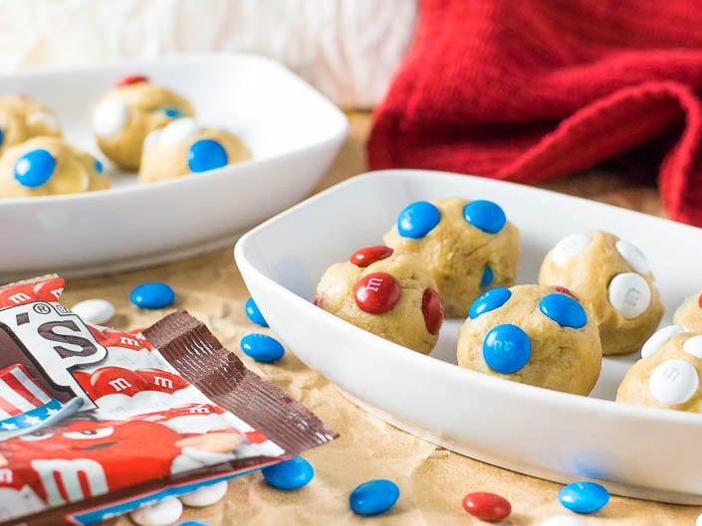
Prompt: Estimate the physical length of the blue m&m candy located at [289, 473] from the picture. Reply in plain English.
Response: The longest visible dimension of the blue m&m candy located at [289, 473] is 0.5 inches.

